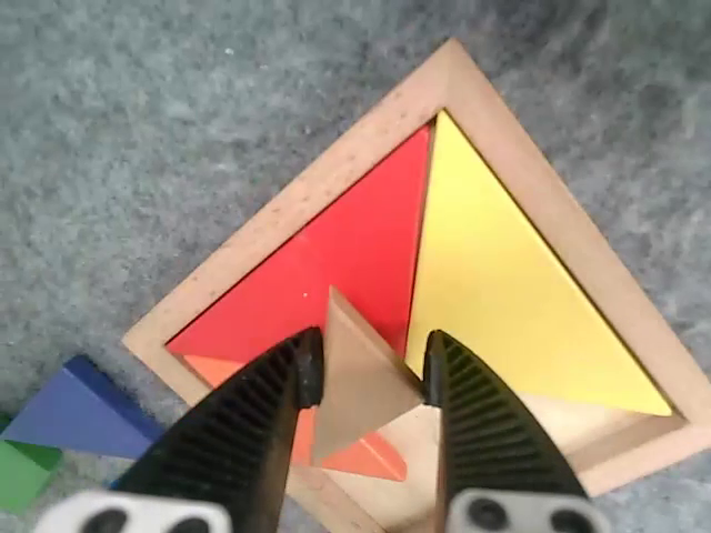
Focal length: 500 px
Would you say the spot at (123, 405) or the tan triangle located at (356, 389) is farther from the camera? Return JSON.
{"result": "spot at (123, 405)"}
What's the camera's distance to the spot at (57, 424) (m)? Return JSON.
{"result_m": 0.169}
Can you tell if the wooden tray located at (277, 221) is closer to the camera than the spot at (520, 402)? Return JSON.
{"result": false}
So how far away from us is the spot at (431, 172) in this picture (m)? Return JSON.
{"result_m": 0.119}
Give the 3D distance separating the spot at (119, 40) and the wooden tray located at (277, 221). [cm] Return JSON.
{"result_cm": 5.5}
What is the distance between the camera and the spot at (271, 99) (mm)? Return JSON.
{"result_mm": 121}
